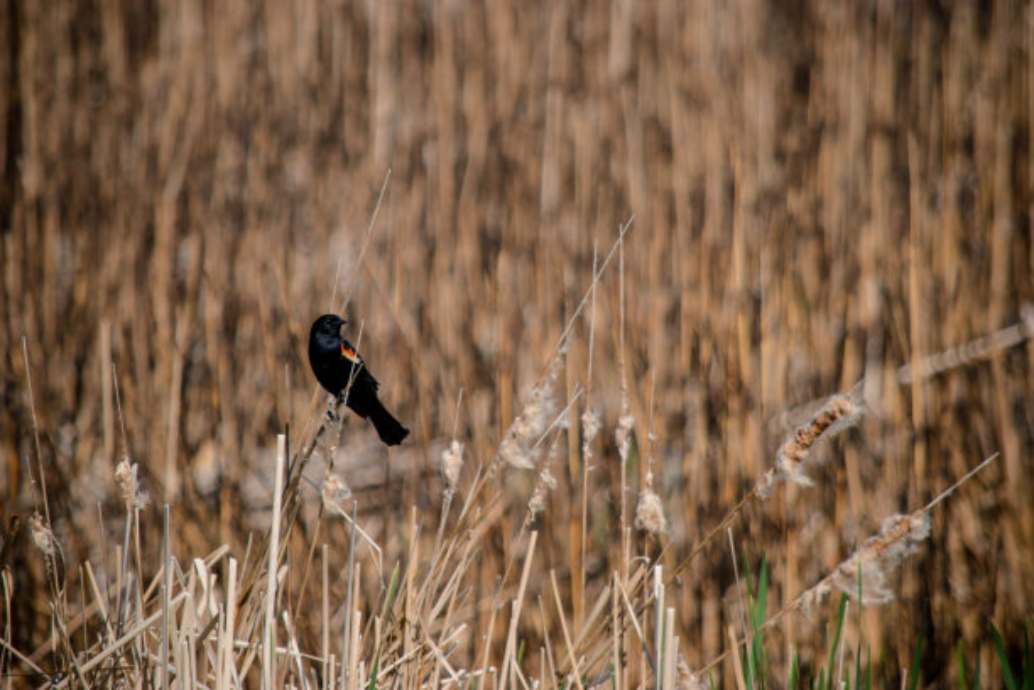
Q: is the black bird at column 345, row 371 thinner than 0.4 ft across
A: yes
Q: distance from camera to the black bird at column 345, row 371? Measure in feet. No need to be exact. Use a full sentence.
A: By my estimate, the black bird at column 345, row 371 is 5 ft from the camera.
